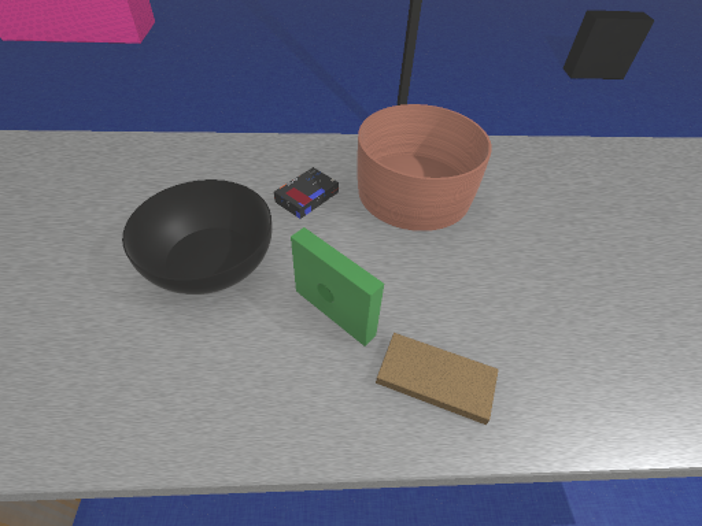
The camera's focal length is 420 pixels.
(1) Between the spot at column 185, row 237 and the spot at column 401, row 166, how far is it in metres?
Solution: 0.354
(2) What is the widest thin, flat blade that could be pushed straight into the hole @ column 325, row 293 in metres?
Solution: 0.027
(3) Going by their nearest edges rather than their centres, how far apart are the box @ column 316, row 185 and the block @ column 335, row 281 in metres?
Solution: 0.117
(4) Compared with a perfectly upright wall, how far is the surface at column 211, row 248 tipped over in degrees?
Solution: 90
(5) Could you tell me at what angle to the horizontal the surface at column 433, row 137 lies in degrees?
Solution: 87
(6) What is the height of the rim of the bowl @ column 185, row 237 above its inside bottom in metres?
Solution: 0.060
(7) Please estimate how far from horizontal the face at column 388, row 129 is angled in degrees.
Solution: 89
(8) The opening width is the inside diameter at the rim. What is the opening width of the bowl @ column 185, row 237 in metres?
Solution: 0.170
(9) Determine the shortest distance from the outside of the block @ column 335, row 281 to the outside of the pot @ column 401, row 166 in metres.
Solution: 0.150
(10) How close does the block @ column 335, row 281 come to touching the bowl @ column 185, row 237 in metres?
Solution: 0.041
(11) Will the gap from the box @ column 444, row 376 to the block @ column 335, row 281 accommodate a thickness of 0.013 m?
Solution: yes
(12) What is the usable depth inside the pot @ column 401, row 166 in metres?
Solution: 0.089
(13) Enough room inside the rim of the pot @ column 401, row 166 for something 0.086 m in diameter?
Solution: yes
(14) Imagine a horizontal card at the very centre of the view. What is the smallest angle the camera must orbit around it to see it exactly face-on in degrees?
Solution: 41
